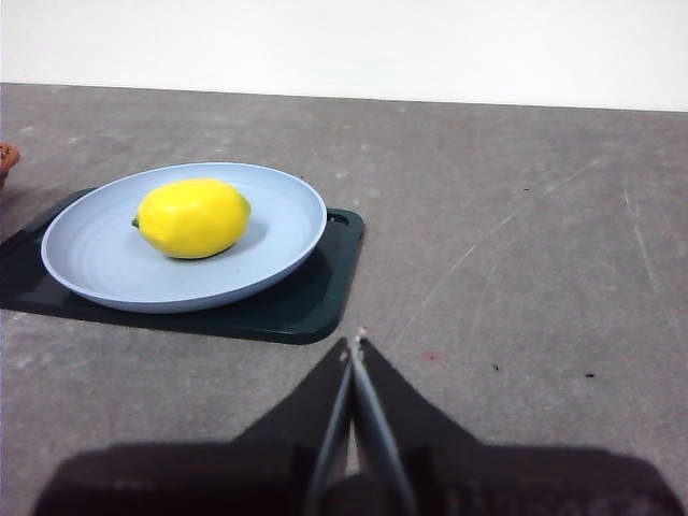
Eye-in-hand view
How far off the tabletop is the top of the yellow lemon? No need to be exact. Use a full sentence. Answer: The top of the yellow lemon is 61 mm above the tabletop.
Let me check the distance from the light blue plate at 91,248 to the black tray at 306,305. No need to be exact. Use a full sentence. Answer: The segment joining the light blue plate at 91,248 and the black tray at 306,305 has a length of 171 mm.
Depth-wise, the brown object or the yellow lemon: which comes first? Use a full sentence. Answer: The nearer to the camera, of the brown object and the yellow lemon, is the yellow lemon.
